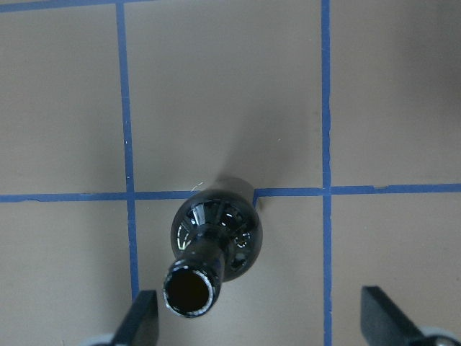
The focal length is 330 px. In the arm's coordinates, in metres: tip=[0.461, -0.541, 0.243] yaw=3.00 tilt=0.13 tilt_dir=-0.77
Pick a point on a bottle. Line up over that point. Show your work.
Bottle: at (217, 230)
Where the gripper would land: (261, 250)
Error right in the image ≈ -0.030 m
Error up in the image ≈ 0.019 m
Image right, in the arm's axes = (cos(yaw), sin(yaw)) = (cos(3.00), sin(3.00)) = (-0.990, 0.141)
Image up, in the arm's axes = (-sin(yaw), cos(yaw)) = (-0.141, -0.990)
Move = error right · image right + error up · image up = -0.030 · (-0.990, 0.141) + 0.019 · (-0.141, -0.990) = (0.027, -0.023) m
Goal = tip + move = (0.461, -0.541) + (0.027, -0.023) = (0.488, -0.564) m
Distance to move = √(0.027² + (-0.023)²) = 0.035 m
Lined up to begin with (within 0.02 m)? 0.035 ≥ 0.02, so no
